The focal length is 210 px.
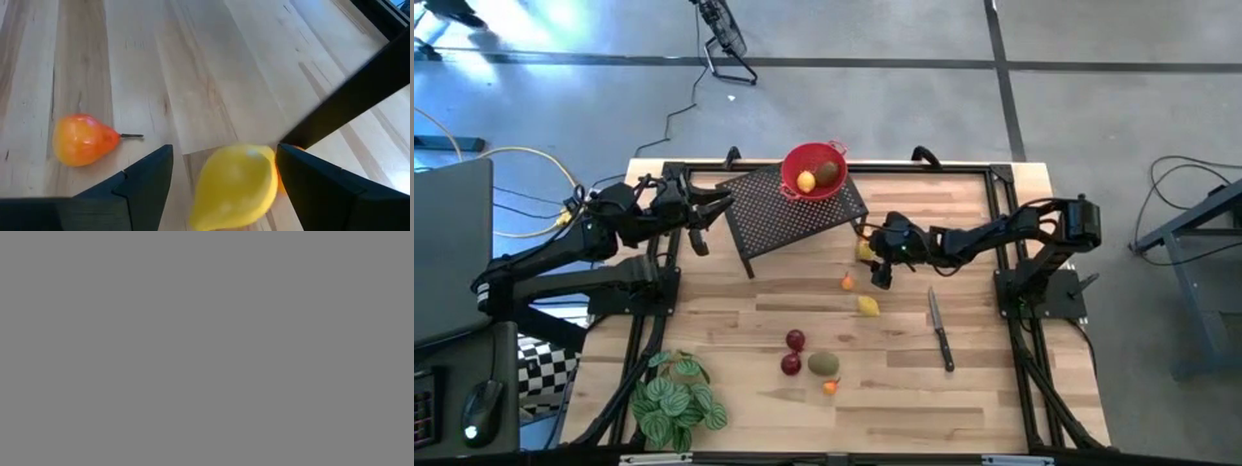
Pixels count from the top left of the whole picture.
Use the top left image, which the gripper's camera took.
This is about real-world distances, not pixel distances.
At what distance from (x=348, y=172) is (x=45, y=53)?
0.232 m

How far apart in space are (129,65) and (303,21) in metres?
0.209

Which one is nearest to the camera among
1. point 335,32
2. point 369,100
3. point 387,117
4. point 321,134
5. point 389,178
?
point 369,100

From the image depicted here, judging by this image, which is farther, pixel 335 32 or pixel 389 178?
pixel 335 32

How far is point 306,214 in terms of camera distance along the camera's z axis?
8.1cm

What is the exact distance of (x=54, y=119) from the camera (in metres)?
0.151

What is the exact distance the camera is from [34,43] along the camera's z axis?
0.182 meters

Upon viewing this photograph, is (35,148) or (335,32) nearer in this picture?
(35,148)

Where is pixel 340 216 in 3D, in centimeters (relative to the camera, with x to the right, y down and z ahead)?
(4.0, 3.1, 6.3)

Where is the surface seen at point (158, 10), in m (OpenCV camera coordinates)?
(-0.056, -0.116, 0.228)

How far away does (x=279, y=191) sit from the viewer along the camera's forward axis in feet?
0.474

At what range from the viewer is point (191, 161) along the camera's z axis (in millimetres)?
148

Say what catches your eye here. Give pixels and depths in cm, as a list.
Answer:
- yellow lemon-like fruit (234, 183): 11.1 cm
- orange pear-shaped fruit (80, 139): 12.1 cm

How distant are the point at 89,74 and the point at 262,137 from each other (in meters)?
0.152

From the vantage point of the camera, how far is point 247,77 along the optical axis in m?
0.194

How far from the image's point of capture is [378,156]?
0.553ft

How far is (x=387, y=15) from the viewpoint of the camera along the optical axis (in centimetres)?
25.0

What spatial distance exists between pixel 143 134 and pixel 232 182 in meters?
0.077
